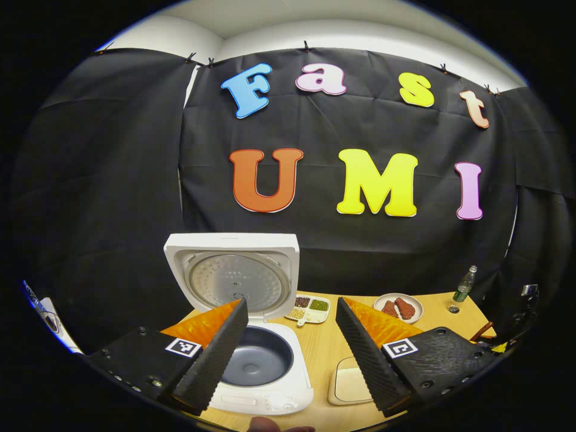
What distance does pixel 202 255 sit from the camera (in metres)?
0.281

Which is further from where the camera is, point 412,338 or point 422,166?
point 422,166

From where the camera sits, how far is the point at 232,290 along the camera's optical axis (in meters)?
0.330

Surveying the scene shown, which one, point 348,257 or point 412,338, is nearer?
point 412,338

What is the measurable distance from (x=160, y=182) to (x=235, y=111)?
49.5 centimetres

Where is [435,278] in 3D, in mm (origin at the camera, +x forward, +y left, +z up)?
(646, -675, -326)

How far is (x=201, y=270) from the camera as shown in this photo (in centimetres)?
30.0

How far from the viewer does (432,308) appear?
1.540 feet

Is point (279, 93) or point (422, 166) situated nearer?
point (422, 166)

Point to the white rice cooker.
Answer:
(252, 384)

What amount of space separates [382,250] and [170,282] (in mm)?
969

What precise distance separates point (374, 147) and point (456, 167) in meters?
0.374

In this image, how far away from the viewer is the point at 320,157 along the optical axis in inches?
28.59

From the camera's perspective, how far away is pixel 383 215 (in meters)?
0.697

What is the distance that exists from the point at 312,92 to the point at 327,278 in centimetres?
92.3

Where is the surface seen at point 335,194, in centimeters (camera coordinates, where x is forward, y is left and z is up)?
(73.9, -18.9, 9.7)

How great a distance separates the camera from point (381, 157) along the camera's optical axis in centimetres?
67.1

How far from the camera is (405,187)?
65.8cm
